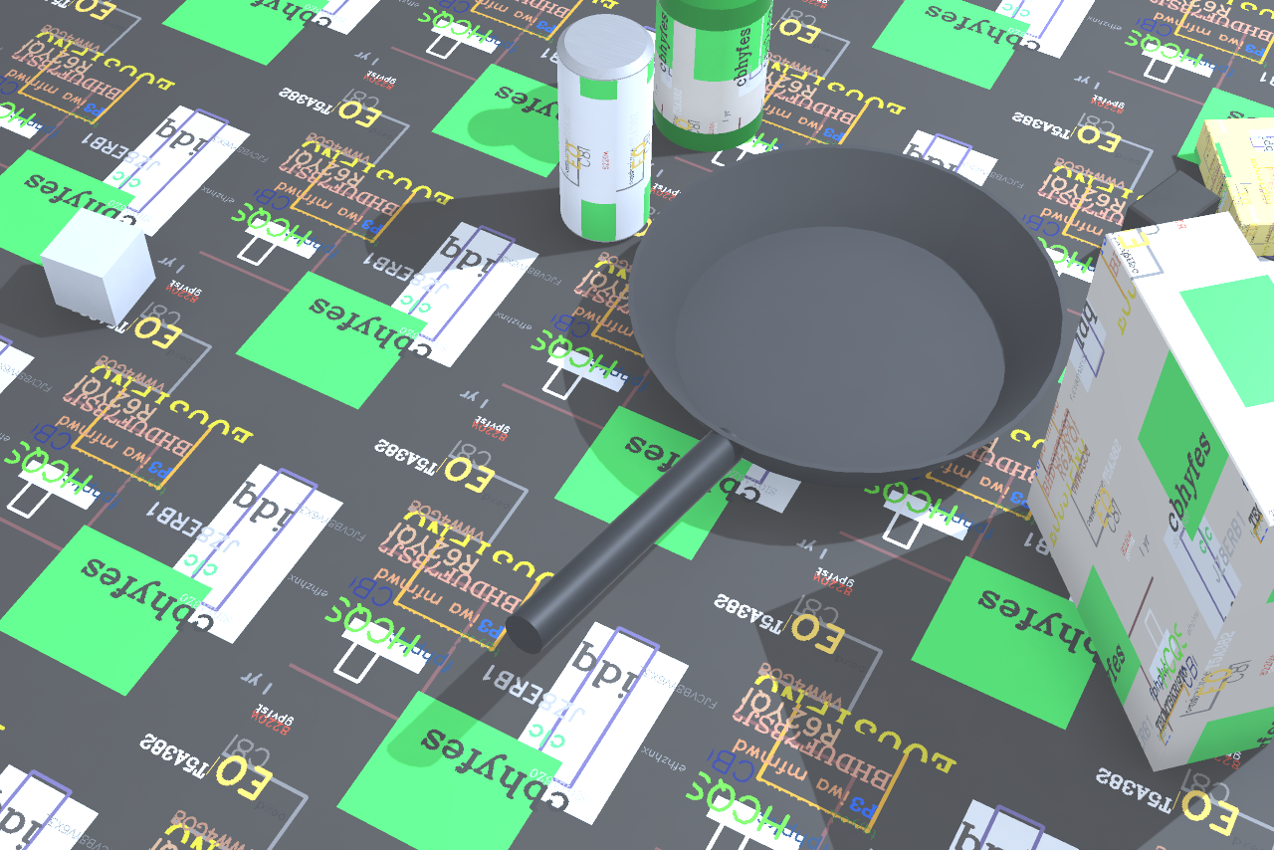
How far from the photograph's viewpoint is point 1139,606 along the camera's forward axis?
914mm

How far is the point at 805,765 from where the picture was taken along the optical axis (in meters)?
0.935

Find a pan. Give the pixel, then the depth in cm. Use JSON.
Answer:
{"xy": [824, 335], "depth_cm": 109.8}

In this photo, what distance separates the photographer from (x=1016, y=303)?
109.5cm

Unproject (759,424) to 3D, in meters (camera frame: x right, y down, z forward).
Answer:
(0.067, 0.000, 1.058)

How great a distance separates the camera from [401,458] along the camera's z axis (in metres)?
1.045

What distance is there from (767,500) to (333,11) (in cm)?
47.4

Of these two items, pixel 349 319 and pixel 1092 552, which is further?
pixel 349 319

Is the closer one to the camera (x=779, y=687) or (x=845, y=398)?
(x=779, y=687)

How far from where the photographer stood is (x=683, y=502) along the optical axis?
97.0cm

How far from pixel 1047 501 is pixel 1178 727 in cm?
14.8

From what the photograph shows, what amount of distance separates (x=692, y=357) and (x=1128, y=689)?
0.301 metres

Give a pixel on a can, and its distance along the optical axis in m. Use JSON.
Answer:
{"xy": [605, 126], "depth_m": 1.068}

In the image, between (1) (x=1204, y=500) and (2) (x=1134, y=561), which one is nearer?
(1) (x=1204, y=500)

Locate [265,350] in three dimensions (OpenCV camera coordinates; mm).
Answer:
(-209, -42, 1090)

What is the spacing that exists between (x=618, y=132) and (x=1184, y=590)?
405 mm

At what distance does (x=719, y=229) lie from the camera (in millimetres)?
1129

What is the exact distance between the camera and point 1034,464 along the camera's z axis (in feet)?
3.443

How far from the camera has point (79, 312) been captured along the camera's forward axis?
1.105m
